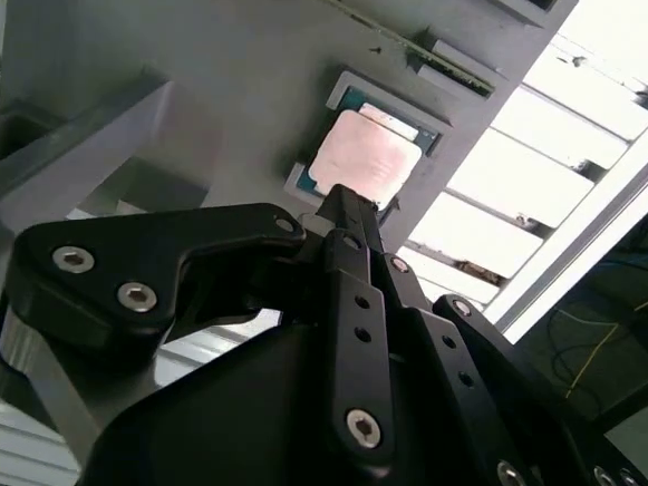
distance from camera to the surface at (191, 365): 0.323 m.
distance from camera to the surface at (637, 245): 1.113 m.
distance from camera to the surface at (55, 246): 0.073 m.
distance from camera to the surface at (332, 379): 0.071 m.
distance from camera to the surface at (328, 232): 0.129 m.
